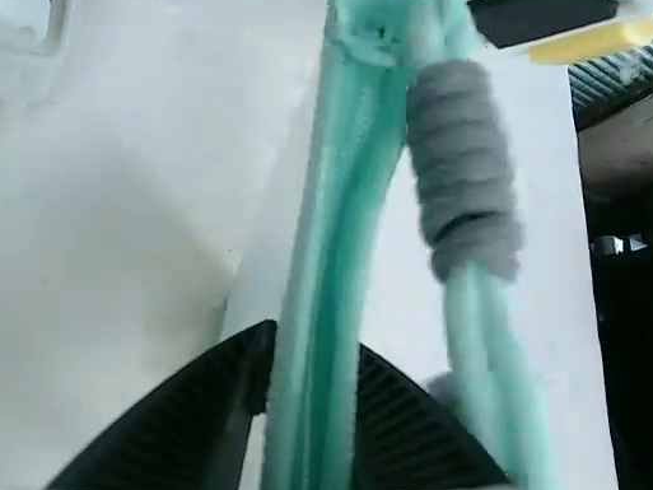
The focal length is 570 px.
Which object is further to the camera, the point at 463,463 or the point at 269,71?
the point at 269,71

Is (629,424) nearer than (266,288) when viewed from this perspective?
No

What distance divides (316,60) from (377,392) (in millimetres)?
319

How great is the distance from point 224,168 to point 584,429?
383 millimetres

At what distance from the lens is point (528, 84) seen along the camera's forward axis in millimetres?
566

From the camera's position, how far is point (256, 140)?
34.1 cm

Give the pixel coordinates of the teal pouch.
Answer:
(336, 237)

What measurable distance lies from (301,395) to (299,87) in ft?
0.96

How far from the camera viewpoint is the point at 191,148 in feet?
1.02

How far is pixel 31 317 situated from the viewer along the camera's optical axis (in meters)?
0.24

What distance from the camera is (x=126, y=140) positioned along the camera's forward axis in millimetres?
288

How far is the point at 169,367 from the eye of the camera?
27.6 cm

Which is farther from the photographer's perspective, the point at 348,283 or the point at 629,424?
the point at 629,424

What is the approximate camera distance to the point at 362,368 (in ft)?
0.38

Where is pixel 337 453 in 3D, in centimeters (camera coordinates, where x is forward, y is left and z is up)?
(10.4, -0.2, -3.8)

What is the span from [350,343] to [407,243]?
296mm

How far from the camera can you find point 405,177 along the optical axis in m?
0.42

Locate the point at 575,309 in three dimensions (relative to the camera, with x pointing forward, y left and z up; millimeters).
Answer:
(529, -227, -59)
